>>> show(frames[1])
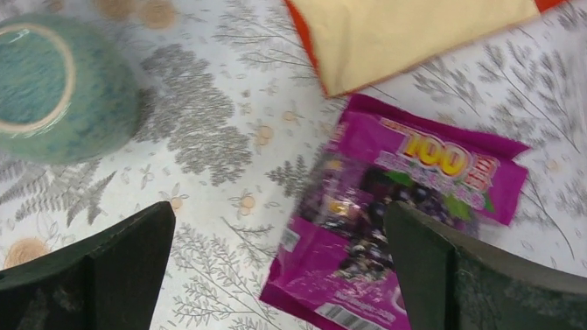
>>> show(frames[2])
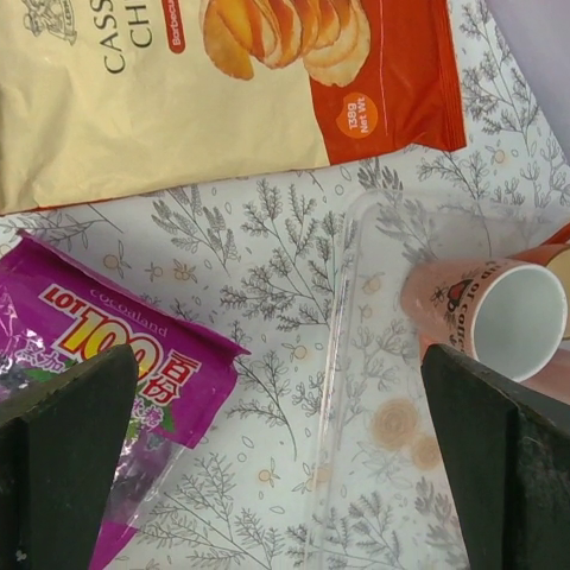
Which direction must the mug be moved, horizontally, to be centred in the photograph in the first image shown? Right
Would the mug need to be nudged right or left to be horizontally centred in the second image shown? Left
